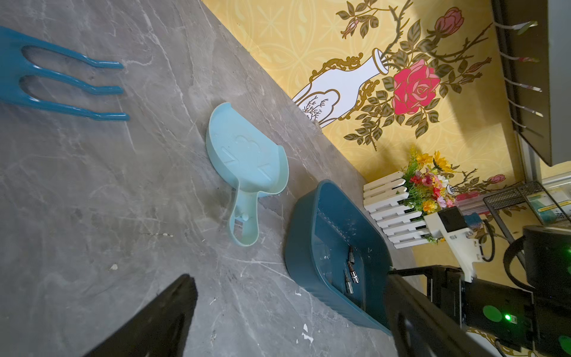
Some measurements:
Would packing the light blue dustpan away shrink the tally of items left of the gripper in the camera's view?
yes
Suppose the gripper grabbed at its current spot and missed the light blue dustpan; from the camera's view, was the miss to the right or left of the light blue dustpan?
right
